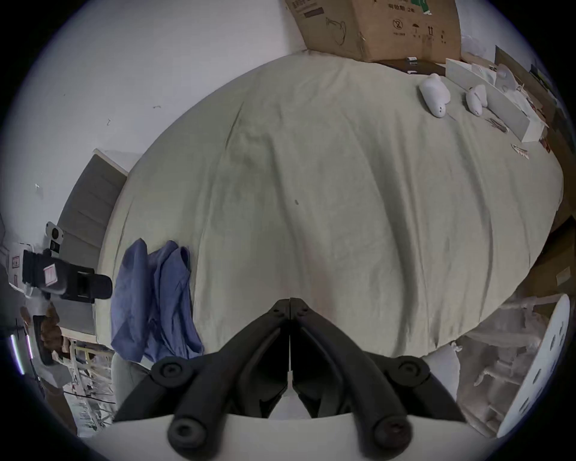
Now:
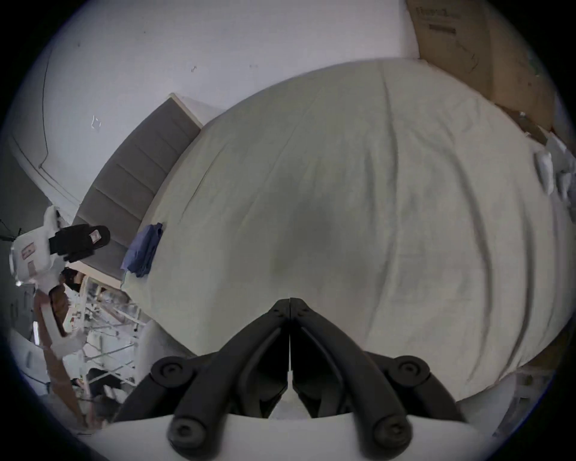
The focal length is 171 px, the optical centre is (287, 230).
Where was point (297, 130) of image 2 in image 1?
[171, 168]
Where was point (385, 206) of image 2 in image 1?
[198, 214]
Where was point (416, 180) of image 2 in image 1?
[222, 182]
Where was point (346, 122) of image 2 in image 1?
[198, 150]
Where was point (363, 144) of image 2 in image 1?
[199, 167]
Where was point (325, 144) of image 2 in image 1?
[180, 177]
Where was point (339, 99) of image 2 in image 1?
[204, 126]
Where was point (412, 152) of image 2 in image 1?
[228, 158]
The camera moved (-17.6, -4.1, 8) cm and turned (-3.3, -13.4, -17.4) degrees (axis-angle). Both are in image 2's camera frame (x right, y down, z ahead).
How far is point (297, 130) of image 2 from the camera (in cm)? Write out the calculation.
Same point in image 1: (171, 168)
Lens distortion: too large to triangulate
Estimated depth ≈ 33.5 cm
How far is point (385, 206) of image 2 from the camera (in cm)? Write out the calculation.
Same point in image 1: (198, 214)
Lens distortion: too large to triangulate
Estimated depth ≈ 17.6 cm
